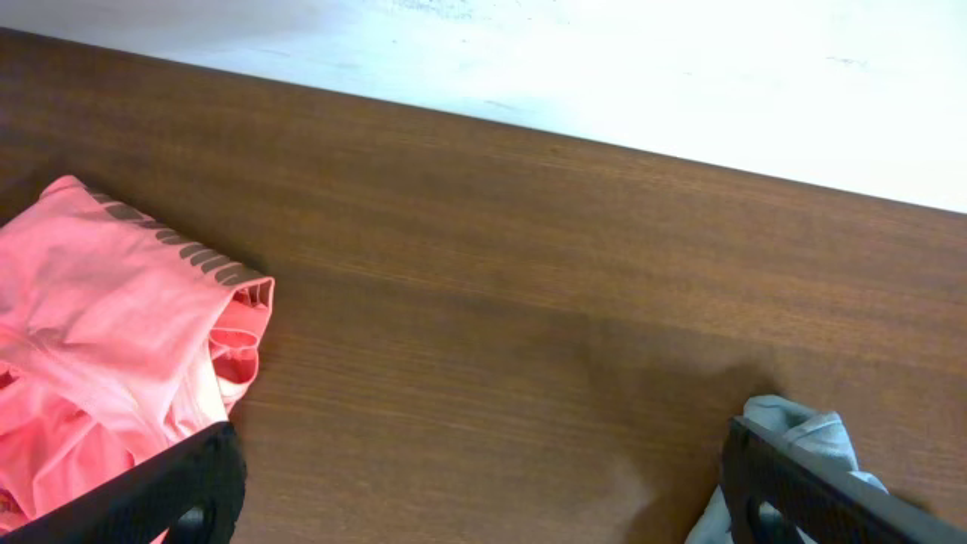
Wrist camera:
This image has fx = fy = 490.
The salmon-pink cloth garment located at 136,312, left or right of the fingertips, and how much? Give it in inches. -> Left by 8.4 in.
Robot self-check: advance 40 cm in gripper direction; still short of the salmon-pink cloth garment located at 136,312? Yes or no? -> No.
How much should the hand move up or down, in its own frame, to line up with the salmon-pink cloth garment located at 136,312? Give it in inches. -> Down by 3.2 in.
